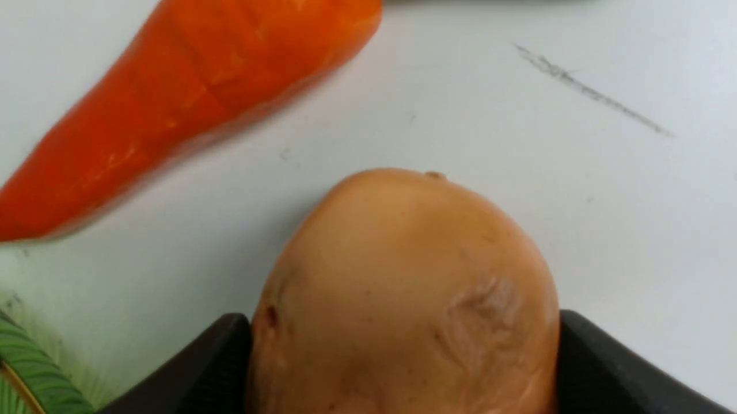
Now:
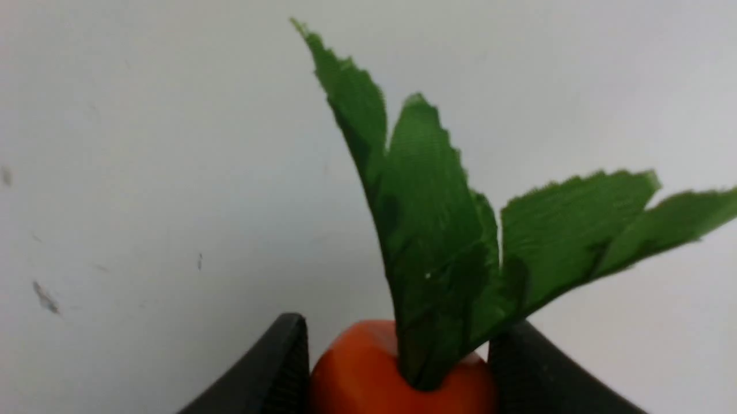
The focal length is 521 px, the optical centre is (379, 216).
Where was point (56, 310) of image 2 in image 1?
out of view
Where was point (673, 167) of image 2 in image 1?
out of view
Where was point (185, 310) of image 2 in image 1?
out of view
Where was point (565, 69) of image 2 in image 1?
out of view
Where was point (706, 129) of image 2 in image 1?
out of view
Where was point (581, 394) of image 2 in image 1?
on the gripper
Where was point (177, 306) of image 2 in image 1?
out of view
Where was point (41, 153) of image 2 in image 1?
out of view
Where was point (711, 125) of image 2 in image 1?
out of view
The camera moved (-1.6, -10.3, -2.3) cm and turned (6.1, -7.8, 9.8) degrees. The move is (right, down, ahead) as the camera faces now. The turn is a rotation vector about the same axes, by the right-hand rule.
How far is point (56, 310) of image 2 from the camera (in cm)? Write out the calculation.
Same point in image 1: out of view, so can't triangulate
Estimated depth ≈ 22.3 cm
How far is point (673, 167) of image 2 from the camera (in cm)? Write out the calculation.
Same point in image 1: out of view, so can't triangulate
Estimated depth ≈ 13.7 cm
